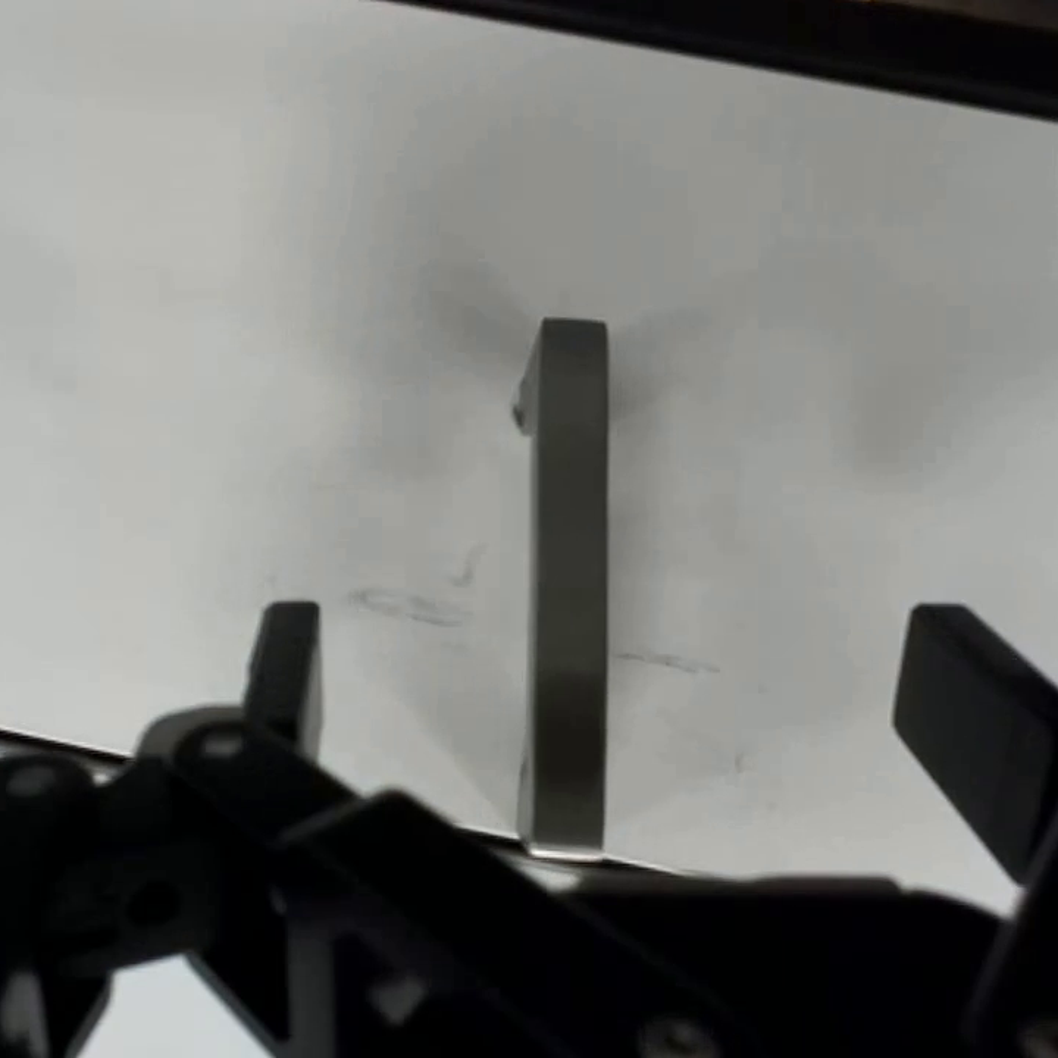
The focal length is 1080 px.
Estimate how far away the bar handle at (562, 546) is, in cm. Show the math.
True span: about 8.9 cm
Endpoints: (562, 319), (562, 853)
Apparent span = 853 - 319 = 534 px
Distance = focal length * true span / apparent span = 1080 * 8.9 / 534 = 18.0 cm
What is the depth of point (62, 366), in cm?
21.5
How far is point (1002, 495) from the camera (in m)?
0.210
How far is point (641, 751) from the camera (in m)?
0.201
